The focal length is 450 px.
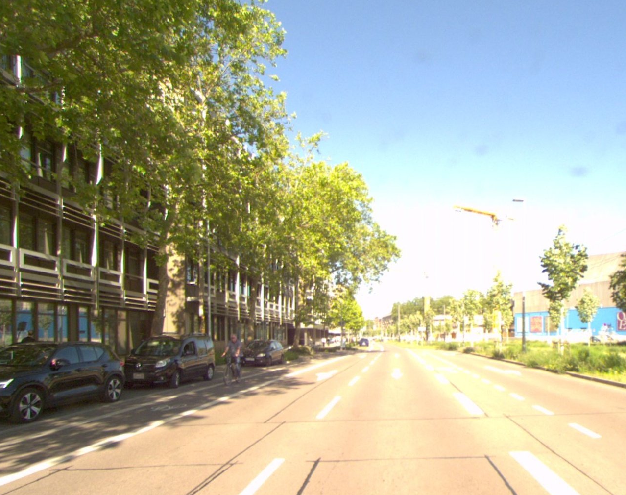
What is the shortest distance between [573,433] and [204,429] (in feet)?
22.1

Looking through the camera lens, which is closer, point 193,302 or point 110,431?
point 110,431

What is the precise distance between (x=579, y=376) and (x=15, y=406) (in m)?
15.1

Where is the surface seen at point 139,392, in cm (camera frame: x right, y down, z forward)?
(-546, 475, 1506)

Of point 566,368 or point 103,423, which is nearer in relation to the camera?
point 103,423

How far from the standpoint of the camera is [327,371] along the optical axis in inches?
851

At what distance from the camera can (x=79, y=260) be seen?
102 ft

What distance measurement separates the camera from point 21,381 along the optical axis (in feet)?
32.2

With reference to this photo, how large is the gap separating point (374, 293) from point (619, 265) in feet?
108

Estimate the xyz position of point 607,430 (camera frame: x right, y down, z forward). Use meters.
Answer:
(4.96, 3.00, 6.33)

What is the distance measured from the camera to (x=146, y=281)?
3159cm

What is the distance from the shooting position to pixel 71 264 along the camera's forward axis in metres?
25.0

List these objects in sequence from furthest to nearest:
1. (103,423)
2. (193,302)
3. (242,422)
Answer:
(193,302)
(103,423)
(242,422)

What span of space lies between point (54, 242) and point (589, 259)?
2591cm

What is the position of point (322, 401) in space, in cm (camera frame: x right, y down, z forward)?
(29, 404, 1144)

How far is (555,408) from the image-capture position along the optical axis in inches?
330

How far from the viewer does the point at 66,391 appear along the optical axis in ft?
34.9

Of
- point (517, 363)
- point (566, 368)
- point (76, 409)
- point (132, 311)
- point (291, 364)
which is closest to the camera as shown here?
point (76, 409)

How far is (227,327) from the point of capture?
4046cm

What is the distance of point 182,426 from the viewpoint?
9044mm

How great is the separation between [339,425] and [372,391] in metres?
4.93

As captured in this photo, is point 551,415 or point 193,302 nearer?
point 551,415

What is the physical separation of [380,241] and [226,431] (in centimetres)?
3303
